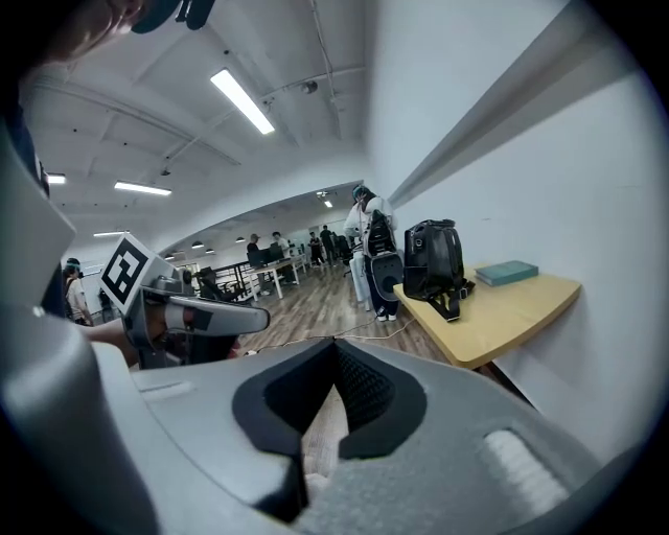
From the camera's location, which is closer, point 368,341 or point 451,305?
point 451,305

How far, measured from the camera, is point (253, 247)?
3247mm

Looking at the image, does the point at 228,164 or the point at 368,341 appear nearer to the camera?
the point at 368,341

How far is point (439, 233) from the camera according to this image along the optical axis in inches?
19.52

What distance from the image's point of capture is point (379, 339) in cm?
140.3

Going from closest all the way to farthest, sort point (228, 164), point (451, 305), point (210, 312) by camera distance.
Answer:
point (210, 312)
point (451, 305)
point (228, 164)

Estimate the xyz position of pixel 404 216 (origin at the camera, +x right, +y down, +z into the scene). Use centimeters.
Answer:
(88.4, -57.8, 188.5)

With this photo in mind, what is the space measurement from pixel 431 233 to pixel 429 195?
38.50 inches

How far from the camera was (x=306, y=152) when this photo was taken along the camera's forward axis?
8.441 feet

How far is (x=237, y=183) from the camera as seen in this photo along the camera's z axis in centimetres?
273.3

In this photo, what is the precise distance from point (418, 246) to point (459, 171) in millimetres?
720

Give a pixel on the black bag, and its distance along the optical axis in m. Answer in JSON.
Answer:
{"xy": [433, 257], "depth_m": 0.504}

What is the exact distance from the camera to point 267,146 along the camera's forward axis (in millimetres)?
2534

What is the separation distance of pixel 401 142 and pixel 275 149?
8.360ft

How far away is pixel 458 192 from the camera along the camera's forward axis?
2.712 ft

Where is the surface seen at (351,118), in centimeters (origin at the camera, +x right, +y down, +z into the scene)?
(26.9, -227.2, 198.4)

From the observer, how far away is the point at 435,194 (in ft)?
3.593

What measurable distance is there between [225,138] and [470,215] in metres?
3.446
